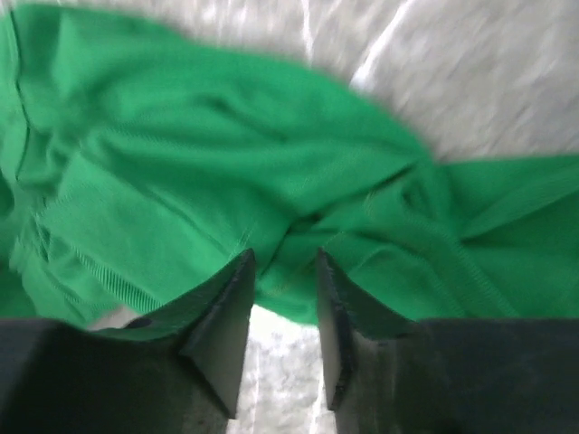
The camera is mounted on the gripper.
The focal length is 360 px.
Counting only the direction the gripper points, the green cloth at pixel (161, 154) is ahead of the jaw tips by 3.9 centimetres.
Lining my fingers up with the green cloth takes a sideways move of 5.5 centimetres to the left.
